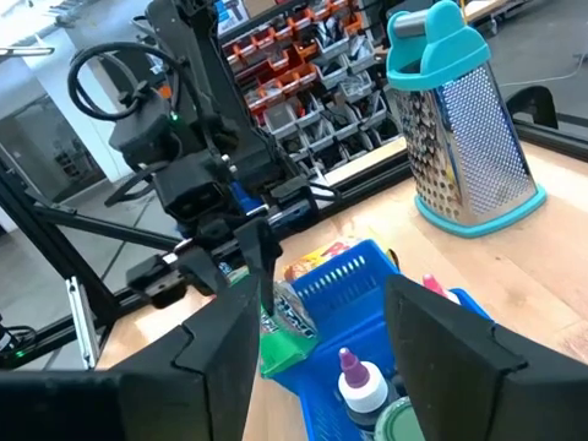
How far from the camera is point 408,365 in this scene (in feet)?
0.291

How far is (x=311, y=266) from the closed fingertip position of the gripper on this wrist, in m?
0.365

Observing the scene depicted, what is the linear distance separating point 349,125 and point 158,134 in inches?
78.52

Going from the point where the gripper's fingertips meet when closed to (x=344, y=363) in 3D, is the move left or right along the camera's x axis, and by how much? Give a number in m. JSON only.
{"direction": "right", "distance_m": 0.023}

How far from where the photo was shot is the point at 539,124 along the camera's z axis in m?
0.608

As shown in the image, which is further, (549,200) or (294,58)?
(294,58)

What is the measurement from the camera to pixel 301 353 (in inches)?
12.10

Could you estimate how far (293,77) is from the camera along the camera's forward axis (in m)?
2.128

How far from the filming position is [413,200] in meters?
0.585

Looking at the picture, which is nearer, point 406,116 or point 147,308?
point 406,116

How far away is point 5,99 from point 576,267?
5600 millimetres

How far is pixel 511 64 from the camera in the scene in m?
3.426

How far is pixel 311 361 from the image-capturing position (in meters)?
0.320

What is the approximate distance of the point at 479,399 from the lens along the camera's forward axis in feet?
0.206

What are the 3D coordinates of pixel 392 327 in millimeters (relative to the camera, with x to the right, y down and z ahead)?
(24, 27, 98)

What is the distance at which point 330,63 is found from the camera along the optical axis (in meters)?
2.123

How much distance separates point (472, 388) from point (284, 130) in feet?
7.121

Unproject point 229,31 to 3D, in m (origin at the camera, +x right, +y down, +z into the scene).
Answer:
(-0.337, -0.987, 2.042)

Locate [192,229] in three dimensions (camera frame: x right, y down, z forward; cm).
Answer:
(-9.0, 0.8, 34.8)

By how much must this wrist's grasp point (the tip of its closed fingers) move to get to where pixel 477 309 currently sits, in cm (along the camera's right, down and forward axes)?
(13.2, 4.9, 19.3)

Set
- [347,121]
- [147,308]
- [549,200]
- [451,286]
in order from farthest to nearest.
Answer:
[347,121]
[147,308]
[549,200]
[451,286]

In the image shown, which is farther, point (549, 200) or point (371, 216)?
point (371, 216)

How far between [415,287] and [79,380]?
77 millimetres

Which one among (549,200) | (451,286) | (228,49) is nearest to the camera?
(451,286)

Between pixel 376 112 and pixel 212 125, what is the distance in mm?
1970

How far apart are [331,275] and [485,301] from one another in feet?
0.489

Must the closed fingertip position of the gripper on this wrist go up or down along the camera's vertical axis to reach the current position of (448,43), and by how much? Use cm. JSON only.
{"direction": "up", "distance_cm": 18.9}
